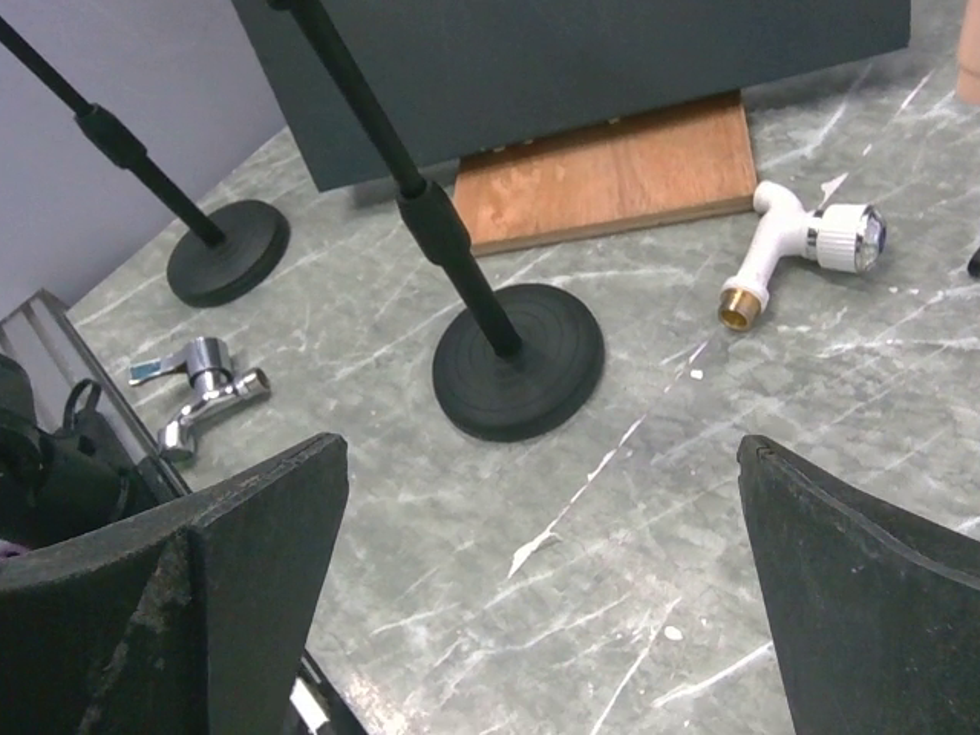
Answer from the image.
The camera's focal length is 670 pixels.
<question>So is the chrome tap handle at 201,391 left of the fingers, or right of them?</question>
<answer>Left!</answer>
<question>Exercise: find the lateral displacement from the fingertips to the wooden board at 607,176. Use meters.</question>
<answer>My estimate is 0.034 meters to the right.</answer>
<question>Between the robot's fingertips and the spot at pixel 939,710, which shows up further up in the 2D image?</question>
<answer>The robot's fingertips are further up in the 2D image.</answer>
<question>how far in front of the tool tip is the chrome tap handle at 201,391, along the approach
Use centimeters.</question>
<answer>Looks like 20.0 centimeters.</answer>
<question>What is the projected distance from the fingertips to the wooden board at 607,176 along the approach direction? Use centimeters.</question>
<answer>That'd be 32.5 centimeters.</answer>
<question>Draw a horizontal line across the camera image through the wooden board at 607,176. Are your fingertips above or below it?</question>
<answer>In the camera image, the fingertips are below the wooden board at 607,176.</answer>
